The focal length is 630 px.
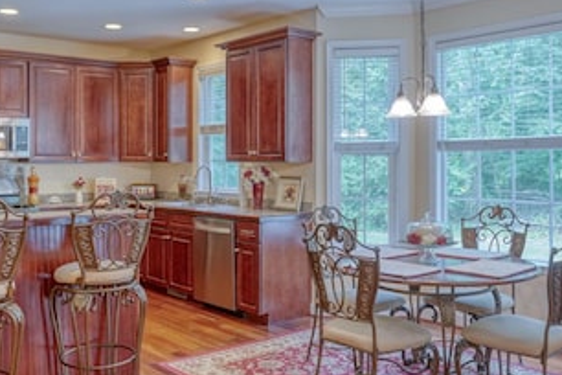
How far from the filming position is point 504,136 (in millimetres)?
5003

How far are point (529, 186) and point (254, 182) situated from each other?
2380 mm

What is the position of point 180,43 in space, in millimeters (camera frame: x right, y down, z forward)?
(-1159, -1660, 7067)

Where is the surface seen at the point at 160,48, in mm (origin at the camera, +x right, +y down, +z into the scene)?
(-1447, -1660, 7332)

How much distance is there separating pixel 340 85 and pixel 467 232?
1.75m

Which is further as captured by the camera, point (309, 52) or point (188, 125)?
point (188, 125)

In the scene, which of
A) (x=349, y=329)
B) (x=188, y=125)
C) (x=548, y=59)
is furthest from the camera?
(x=188, y=125)

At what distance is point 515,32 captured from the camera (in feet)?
16.0

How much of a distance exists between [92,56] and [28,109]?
117cm

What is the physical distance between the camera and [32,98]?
626cm

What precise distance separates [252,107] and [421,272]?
9.23ft

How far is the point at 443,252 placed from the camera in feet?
13.6

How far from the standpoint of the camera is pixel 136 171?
24.5ft

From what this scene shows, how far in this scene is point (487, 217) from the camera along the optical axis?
15.9ft

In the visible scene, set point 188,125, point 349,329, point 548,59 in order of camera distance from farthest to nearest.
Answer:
point 188,125 → point 548,59 → point 349,329

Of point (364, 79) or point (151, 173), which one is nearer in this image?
point (364, 79)

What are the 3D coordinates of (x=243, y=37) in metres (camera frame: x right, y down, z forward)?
(-0.38, -1.46, 6.05)

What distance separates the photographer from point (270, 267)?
5.26 meters

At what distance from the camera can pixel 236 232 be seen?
538cm

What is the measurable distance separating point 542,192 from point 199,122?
360 cm

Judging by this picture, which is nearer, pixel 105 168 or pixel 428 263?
pixel 428 263

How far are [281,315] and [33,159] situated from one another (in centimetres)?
306

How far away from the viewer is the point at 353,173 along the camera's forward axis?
5633 mm
